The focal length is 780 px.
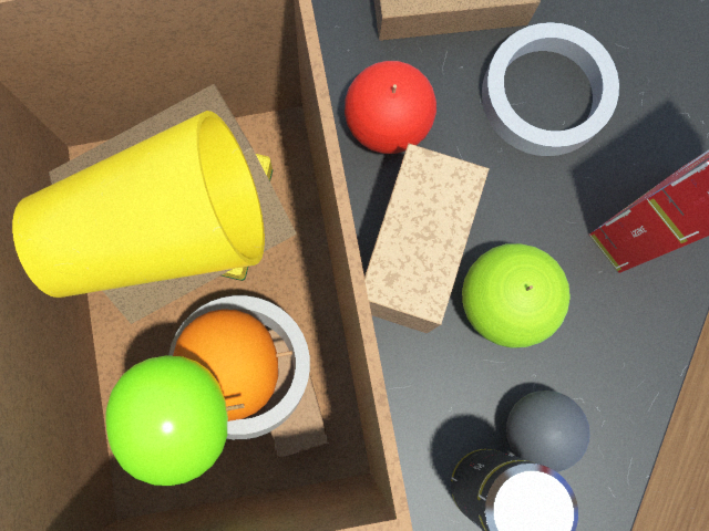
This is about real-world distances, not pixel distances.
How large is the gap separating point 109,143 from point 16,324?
0.460 feet

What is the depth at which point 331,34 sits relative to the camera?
633 millimetres

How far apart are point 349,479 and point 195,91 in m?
0.30

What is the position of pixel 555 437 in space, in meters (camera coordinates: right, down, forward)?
(0.134, 0.115, 0.531)

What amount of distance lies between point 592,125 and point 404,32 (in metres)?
0.16

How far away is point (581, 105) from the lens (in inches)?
24.83

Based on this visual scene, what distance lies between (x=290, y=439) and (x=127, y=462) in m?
0.16

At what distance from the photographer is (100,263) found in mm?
391

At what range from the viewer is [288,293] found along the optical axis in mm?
595

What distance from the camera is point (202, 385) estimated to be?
0.42 m

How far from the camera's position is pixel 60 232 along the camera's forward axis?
38.9cm

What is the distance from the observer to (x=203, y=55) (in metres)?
0.50

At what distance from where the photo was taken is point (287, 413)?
516 millimetres

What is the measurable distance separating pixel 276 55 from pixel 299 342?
0.636 feet

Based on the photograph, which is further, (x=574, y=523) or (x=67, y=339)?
(x=67, y=339)

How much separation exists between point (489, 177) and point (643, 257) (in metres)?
0.13

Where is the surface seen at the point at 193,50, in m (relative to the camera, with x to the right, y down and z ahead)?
(-0.102, -0.136, 0.490)

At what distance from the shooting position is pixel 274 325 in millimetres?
548

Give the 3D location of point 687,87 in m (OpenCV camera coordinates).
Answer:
(0.265, -0.142, 0.636)
